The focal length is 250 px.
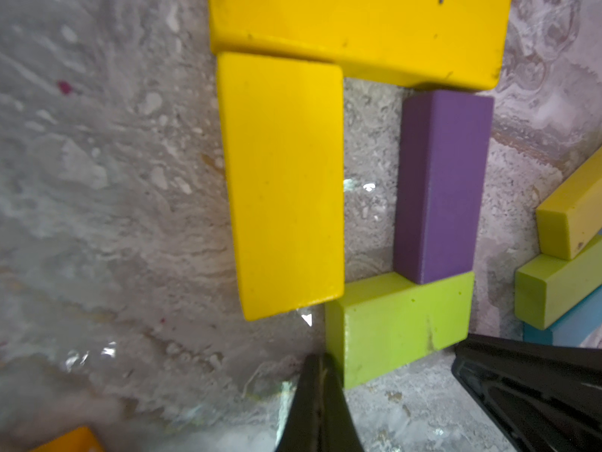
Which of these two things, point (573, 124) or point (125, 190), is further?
point (573, 124)

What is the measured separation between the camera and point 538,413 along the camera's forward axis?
0.09 metres

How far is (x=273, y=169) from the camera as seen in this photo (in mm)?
63

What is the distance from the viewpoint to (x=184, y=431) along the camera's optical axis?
3.37 inches

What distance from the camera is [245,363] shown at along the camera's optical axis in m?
0.09

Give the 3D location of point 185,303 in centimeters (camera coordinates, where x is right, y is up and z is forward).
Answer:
(-3.3, -2.1, 7.7)

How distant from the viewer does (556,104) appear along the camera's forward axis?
0.12m

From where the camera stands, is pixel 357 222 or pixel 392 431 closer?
pixel 357 222

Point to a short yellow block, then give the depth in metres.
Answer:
[285,183], 0.064 metres

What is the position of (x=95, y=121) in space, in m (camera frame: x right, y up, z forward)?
(-0.047, 0.023, 0.062)

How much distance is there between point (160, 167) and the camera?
0.07 meters

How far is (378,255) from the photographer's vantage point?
9.8 centimetres

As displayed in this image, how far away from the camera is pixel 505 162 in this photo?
0.367 ft

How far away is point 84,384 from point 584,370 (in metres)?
0.17

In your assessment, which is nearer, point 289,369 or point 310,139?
point 310,139

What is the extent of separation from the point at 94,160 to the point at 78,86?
0.01 metres

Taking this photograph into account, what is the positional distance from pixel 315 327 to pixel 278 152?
0.06 m

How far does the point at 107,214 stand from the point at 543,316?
0.19m
